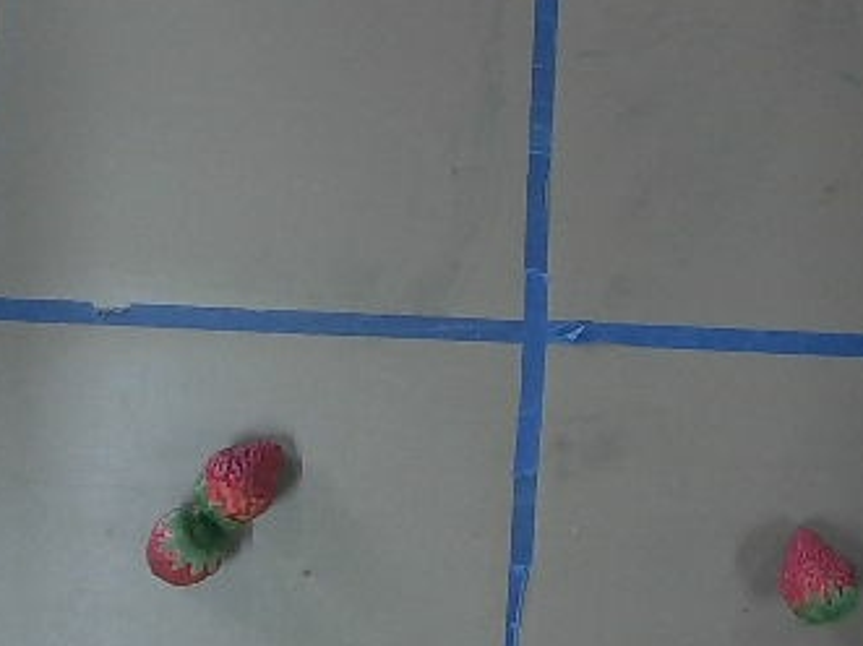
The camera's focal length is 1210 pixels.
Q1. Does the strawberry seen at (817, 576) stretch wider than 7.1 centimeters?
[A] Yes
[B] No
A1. B

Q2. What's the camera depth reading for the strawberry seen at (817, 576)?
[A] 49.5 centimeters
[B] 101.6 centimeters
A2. A

